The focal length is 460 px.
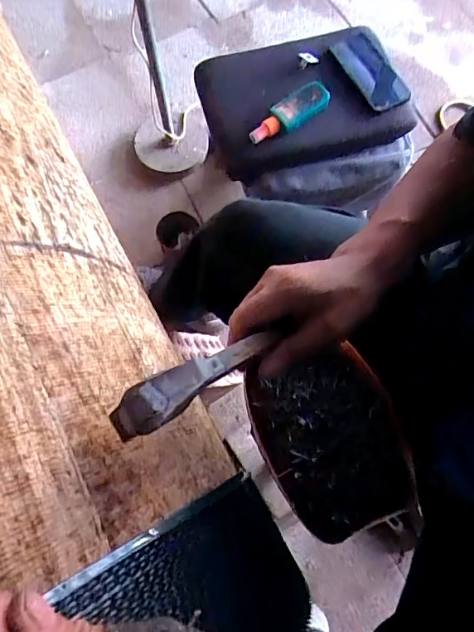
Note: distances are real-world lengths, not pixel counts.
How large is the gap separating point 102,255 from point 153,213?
69.2 cm

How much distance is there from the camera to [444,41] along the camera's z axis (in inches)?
49.03

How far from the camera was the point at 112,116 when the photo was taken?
44.48 inches

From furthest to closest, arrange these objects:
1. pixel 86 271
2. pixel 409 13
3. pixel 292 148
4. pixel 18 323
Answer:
pixel 409 13 → pixel 292 148 → pixel 86 271 → pixel 18 323

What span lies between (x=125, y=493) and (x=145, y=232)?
915 millimetres

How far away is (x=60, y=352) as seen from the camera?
1.087ft

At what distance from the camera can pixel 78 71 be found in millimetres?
1160

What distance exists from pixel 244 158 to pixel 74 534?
63.6 cm

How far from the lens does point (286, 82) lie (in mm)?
826

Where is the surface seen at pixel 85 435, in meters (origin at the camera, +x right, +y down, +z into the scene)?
(-0.100, 0.079, 0.307)

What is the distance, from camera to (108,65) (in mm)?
1162

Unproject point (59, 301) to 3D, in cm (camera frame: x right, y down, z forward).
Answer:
(-13.7, -1.1, 35.9)

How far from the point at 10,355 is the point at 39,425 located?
0.169 ft

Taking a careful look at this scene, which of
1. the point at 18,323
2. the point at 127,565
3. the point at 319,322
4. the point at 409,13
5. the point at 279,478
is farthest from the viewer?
the point at 409,13

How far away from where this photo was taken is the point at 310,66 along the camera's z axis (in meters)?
0.82

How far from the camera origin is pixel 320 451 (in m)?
0.47

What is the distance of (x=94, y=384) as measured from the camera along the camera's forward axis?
13.25 inches

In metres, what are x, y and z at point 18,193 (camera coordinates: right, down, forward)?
(-0.187, -0.105, 0.397)

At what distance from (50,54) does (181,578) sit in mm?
1320

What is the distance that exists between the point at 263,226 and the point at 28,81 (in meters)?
0.33

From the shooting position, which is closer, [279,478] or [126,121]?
[279,478]

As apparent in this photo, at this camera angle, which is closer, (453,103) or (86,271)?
(86,271)
